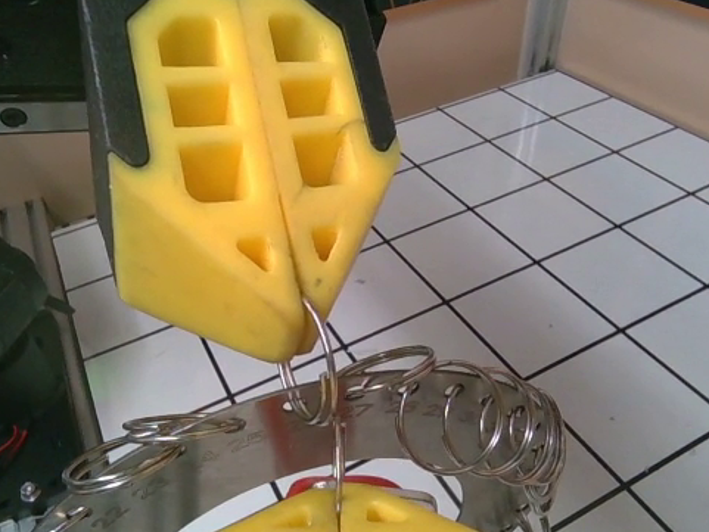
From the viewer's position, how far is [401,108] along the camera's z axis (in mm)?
851

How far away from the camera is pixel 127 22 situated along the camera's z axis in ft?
0.318

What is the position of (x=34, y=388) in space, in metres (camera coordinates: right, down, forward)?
(-0.231, 0.088, 0.402)

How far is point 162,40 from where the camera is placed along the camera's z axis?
9.8cm

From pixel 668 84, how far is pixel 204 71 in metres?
0.804

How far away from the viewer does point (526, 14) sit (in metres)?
0.868

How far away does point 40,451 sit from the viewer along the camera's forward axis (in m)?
0.397

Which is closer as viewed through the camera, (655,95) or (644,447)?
(644,447)

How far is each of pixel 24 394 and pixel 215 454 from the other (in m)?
0.349

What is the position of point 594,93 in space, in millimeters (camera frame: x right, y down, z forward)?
(314, -225, 793)

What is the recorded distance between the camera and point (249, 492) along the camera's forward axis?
0.380 m

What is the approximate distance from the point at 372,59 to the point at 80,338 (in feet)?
1.523

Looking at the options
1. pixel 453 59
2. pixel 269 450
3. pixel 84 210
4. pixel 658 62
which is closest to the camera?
pixel 269 450

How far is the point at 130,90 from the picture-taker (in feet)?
0.304

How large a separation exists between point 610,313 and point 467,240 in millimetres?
146

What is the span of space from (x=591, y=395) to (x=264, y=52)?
39.9cm

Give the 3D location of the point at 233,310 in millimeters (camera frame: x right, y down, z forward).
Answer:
(-20, 7, 95)

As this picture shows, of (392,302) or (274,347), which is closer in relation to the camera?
(274,347)

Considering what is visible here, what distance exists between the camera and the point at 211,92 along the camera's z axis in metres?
0.099

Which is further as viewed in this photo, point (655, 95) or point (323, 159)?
point (655, 95)

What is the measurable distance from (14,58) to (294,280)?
83 millimetres

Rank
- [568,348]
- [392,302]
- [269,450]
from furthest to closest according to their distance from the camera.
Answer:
[392,302] > [568,348] > [269,450]

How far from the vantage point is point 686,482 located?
0.375m
